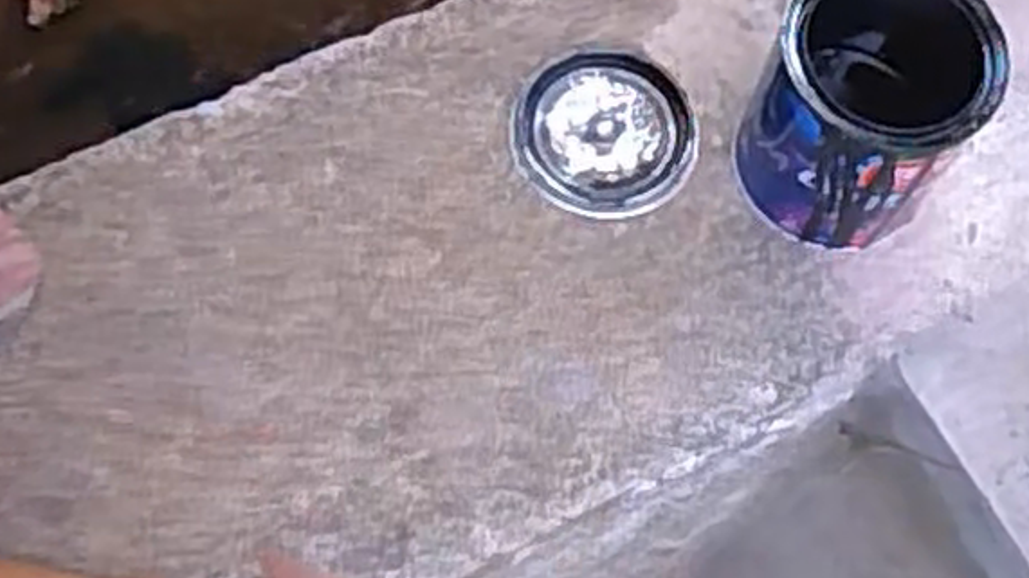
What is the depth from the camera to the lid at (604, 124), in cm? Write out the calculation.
Opposite edges: (509, 138), (699, 138)
True span across the line of sight ≈ 10.6 cm
Apparent span = 699 − 509 = 190 px
Focal length ≈ 1330 px
Distance = focal length × true span ÷ apparent span = 1330 × 10.6 ÷ 190 = 74.2 cm
